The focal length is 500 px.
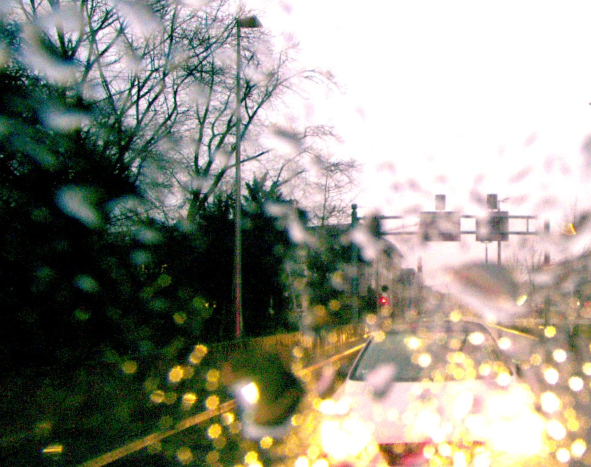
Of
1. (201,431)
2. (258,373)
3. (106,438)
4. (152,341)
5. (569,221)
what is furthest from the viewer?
(569,221)

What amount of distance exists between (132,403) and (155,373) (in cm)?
73

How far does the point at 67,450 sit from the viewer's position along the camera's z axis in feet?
22.0

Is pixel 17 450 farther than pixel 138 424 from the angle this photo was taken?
No

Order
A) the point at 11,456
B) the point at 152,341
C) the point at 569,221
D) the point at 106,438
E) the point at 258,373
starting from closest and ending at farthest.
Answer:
1. the point at 11,456
2. the point at 106,438
3. the point at 258,373
4. the point at 152,341
5. the point at 569,221

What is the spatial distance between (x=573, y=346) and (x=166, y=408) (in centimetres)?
1438

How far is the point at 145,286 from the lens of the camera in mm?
16966

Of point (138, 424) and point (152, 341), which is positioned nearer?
point (138, 424)

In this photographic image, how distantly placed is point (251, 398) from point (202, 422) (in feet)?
6.60

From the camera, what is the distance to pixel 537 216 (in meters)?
26.4

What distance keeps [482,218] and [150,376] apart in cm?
2281

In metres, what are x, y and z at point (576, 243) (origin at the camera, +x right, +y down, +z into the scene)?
(12.98, 0.20, 20.99)

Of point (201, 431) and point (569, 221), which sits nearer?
point (201, 431)

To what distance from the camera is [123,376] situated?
7.98 metres

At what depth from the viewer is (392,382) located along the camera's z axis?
211 inches

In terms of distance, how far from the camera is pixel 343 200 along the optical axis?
1273 inches

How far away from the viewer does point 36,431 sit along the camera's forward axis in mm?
6455

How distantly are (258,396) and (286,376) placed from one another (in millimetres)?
2368

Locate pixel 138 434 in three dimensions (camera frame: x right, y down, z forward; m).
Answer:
(-2.01, 2.73, 7.30)

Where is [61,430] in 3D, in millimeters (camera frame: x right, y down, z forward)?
(-2654, 2394, 6754)

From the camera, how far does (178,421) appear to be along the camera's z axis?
313 inches

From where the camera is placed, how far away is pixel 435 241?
92.6 feet

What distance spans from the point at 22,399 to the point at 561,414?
688 cm
